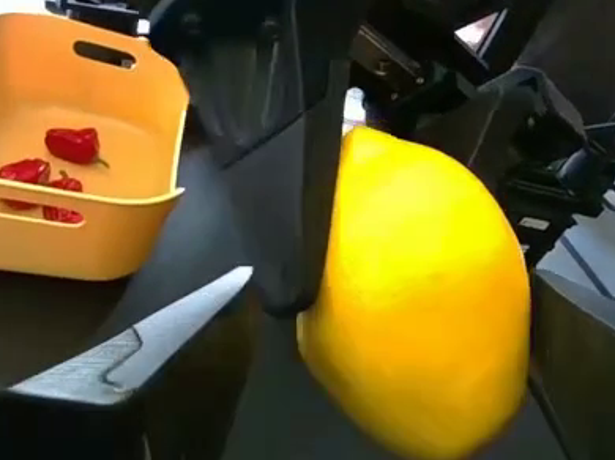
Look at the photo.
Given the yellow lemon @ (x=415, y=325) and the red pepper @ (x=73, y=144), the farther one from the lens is the red pepper.
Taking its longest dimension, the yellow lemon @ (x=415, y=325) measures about 5.5 cm.
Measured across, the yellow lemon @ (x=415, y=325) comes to 3.9 cm.
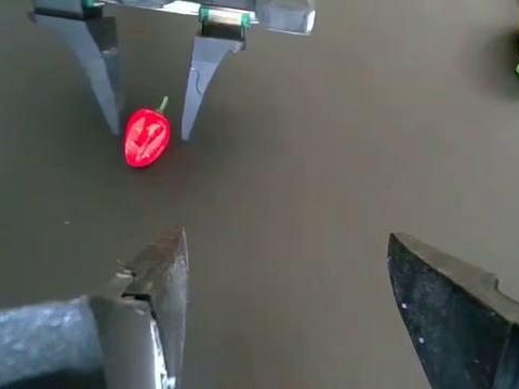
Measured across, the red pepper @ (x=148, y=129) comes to 2.9 cm.
